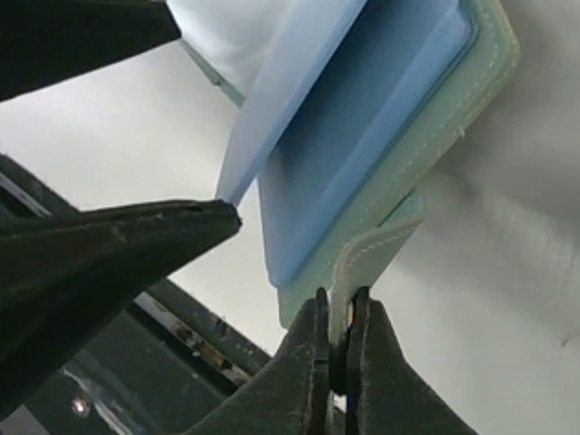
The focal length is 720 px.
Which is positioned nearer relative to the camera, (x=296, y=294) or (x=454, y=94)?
(x=454, y=94)

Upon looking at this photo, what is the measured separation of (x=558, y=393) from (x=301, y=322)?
9.1cm

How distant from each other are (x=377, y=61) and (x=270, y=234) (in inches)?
2.26

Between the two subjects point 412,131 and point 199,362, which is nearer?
point 412,131

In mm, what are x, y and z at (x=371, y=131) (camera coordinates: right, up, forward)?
(18, 19, 156)

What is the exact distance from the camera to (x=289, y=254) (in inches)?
7.22

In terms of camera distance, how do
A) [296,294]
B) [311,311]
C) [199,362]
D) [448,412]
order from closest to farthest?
[448,412] → [311,311] → [296,294] → [199,362]

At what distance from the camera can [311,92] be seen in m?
0.190

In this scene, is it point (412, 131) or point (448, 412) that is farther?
point (412, 131)

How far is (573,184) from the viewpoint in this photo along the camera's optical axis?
16.7 centimetres

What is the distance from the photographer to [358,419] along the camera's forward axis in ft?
0.279

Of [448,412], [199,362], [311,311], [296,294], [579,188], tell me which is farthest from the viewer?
[199,362]

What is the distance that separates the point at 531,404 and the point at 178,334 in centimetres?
18.4

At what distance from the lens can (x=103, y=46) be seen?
19.5 centimetres

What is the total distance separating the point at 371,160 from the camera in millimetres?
158

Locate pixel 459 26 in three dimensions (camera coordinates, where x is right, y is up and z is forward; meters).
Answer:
(0.033, 0.037, 0.136)

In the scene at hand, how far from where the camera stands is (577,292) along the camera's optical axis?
17.1 cm

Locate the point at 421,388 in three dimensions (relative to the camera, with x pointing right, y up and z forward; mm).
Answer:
(17, -23, 94)

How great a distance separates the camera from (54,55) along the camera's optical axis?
191 millimetres

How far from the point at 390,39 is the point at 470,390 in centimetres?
10.5

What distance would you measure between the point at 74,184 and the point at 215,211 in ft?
0.698

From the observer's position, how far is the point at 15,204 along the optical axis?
0.429 meters

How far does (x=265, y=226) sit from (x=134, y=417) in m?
0.203
